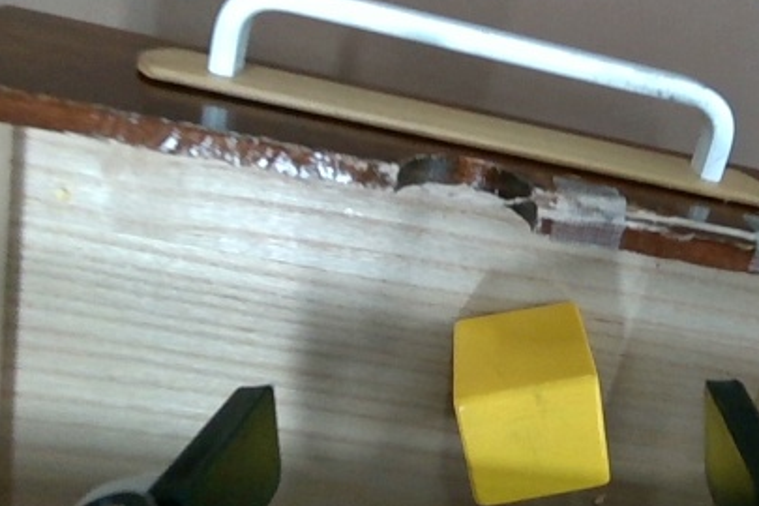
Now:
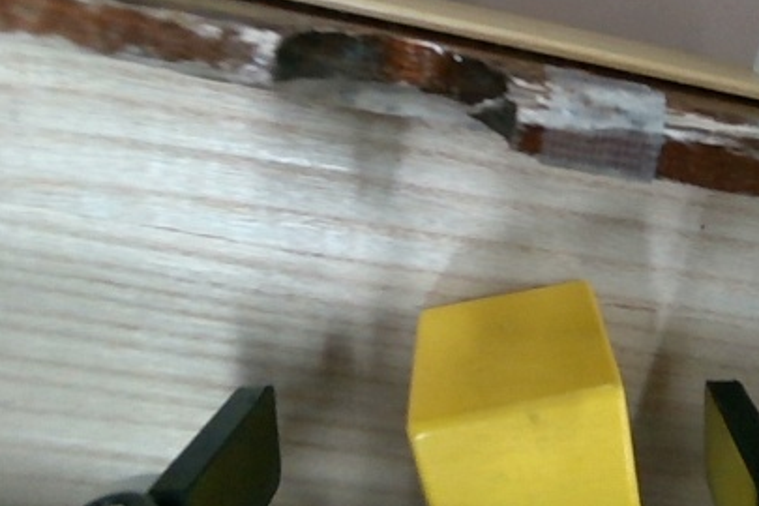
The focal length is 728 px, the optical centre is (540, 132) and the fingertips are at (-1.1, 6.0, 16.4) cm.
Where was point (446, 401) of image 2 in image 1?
[478, 384]
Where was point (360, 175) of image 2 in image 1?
[417, 226]
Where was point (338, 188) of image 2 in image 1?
[401, 235]
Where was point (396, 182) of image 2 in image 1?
[442, 231]
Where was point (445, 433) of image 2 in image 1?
[477, 406]
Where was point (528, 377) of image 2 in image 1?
[534, 369]
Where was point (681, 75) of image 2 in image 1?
[639, 177]
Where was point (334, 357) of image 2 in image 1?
[392, 353]
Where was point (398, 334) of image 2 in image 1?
[438, 337]
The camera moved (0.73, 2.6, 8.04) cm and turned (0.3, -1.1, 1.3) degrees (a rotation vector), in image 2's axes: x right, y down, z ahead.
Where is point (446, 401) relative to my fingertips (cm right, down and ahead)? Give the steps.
Match in image 1: (478, 384)
Lens distortion: small
Corrected for the turn = (478, 384) rotated by (-0.3, 1.1, -1.3) degrees = (498, 389)
Disparity in x = 498 − 446 = 52 px
Pixels from centre = 498 − 540 = -42 px
Depth = (focal length × move right − pixels from centre × move ahead) / disparity = (728 × 0.73 − (-42) × 8.04) / 52 = (531.44 − (-337.68)) / 52 = 869.12 / 52 = 16.7 cm
Right of the camera = (x − centre x) × depth / focal length = (446 − 540) × 16.7 / 728 = -2.2 cm
Down from the camera = (y − centre y) × depth / focal length = (401 − 132) × 16.7 / 728 = 6.2 cm
Offset = (right, down, depth) − fingertips = (-2.2, 6.2, 16.7) − (-1.1, 6.0, 16.4) = (-1.1, 0.2, 0.3) cm
Between the fingers? yes
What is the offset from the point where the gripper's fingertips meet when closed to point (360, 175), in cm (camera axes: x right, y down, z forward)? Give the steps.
Match in image 1: (417, 226)
Lens distortion: small
Corrected for the turn = (417, 226) rotated by (-0.3, 1.1, -1.3) degrees = (433, 232)
Disparity in x = 433 − 360 = 73 px
Pixels from centre = 433 − 540 = -107 px
Depth = (focal length × move right − pixels from centre × move ahead) / disparity = (728 × 0.73 − (-107) × 8.04) / 73 = (531.44 − (-860.28)) / 73 = 1391.72 / 73 = 19.1 cm
Right of the camera = (x − centre x) × depth / focal length = (360 − 540) × 19.1 / 728 = -4.7 cm
Down from the camera = (y − centre y) × depth / focal length = (175 − 132) × 19.1 / 728 = 1.1 cm
Offset = (right, down, depth) − fingertips = (-4.7, 1.1, 19.1) − (-1.1, 6.0, 16.4) = (-3.6, -4.9, 2.7) cm
Between the fingers? no
